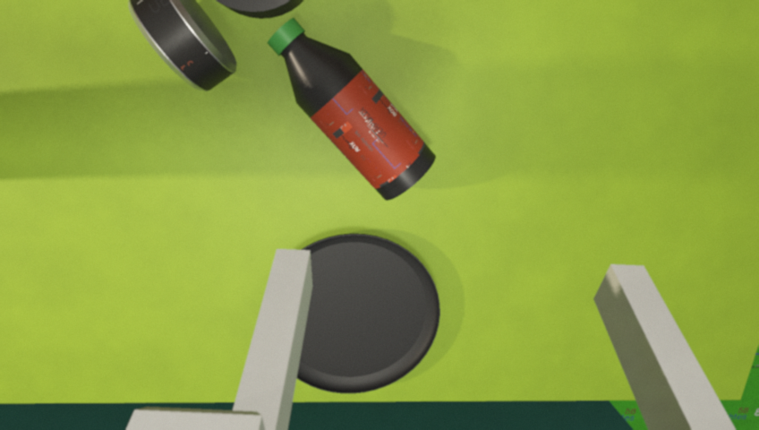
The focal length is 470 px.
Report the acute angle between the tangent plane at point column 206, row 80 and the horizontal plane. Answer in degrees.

64

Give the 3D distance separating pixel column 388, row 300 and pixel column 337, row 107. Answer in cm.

21.4

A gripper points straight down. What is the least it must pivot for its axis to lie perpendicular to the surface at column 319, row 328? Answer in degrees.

0

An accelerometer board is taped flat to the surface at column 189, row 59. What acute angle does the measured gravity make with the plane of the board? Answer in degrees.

59

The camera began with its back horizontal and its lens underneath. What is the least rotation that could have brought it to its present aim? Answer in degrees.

17

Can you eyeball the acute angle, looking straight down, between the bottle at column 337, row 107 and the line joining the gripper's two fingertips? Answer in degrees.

46

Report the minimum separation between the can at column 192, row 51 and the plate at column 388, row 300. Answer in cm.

16.4

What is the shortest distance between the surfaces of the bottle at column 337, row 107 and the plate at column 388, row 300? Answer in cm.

4.3

